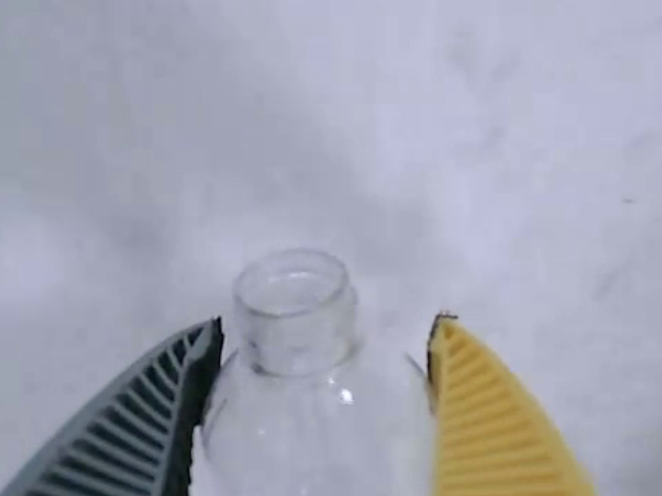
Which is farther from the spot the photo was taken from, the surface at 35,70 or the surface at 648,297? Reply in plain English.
Of the surface at 35,70 and the surface at 648,297, the more remote from the camera is the surface at 648,297.
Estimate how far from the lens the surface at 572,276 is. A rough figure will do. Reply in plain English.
The surface at 572,276 has a depth from the camera of 16 centimeters.
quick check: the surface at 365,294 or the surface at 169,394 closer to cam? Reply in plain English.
Comparing how far the surface at 365,294 and the surface at 169,394 are from the camera, the nearer is the surface at 169,394.
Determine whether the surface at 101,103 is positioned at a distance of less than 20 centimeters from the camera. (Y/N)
Y
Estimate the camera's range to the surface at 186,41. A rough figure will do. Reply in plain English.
The camera sees the surface at 186,41 at a depth of 14 centimeters.
